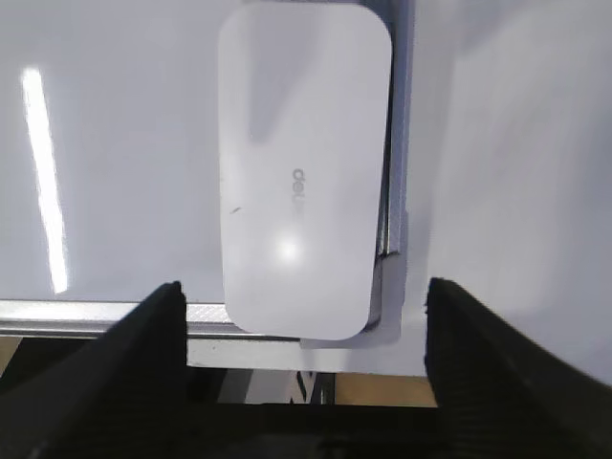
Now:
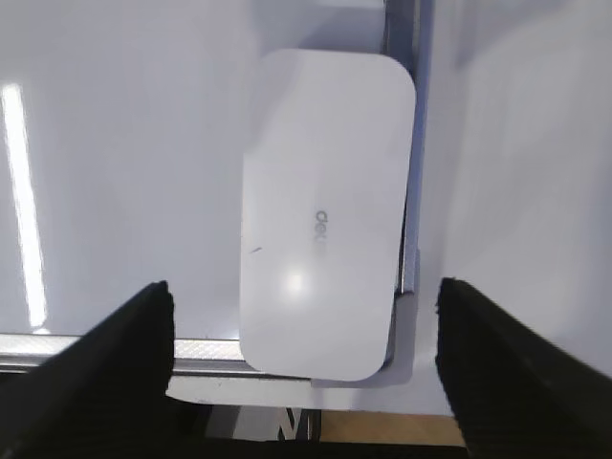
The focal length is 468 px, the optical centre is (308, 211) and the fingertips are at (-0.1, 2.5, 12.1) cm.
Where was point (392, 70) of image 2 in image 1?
[365, 18]
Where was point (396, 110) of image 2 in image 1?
[370, 61]
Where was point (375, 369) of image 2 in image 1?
[358, 329]
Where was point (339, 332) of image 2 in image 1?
[323, 292]
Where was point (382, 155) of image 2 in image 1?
[359, 111]
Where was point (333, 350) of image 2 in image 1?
[317, 310]
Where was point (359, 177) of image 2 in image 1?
[335, 134]
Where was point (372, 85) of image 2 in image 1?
[345, 36]
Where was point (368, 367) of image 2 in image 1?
[353, 326]
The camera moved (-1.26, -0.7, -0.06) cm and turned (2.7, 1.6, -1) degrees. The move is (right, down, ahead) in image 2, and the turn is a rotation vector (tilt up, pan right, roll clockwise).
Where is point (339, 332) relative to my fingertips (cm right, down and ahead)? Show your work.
In image 1: (323, 292)
Lens distortion: small
With the camera's turn undone = (323, 292) rotated by (-2.7, -1.6, 1) degrees = (308, 315)
Parallax in x = 308 - 339 = -31 px
Pixels from centre = 308 - 308 = 0 px
Depth = (focal length · move right - pixels from centre · move ahead) / parallax = (468 · (-1.26) - 0 · (-0.06)) / (-31) = (-589.68 - 0) / (-31) = -589.68 / (-31) = 19.0 cm
Right of the camera = (x - centre x) · depth / focal length = (339 - 308) · 19.0 / 468 = 1.3 cm
Down from the camera = (y - centre y) · depth / focal length = (332 - 211) · 19.0 / 468 = 4.9 cm
From the fingertips = (right, down, depth) - fingertips = (1.3, 4.9, 19.0) - (-0.1, 2.5, 12.1) = (1.4, 2.4, 6.9) cm
Between the fingers? no
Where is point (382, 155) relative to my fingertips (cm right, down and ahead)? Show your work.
In image 1: (359, 111)
Lens distortion: small
With the camera's turn undone = (359, 111) rotated by (-2.7, -1.6, 1) degrees = (347, 135)
Parallax in x = 347 - 382 = -35 px
Pixels from centre = 347 - 308 = 39 px
Depth = (focal length · move right - pixels from centre · move ahead) / parallax = (468 · (-1.26) - 39 · (-0.06)) / (-35) = (-589.68 - (-2.34)) / (-35) = -587.34 / (-35) = 16.8 cm
Right of the camera = (x - centre x) · depth / focal length = (382 - 308) · 16.8 / 468 = 2.7 cm
Down from the camera = (y - centre y) · depth / focal length = (155 - 211) · 16.8 / 468 = -2.0 cm
From the fingertips = (right, down, depth) - fingertips = (2.7, -2.0, 16.8) - (-0.1, 2.5, 12.1) = (2.8, -4.5, 4.7) cm
Between the fingers? no
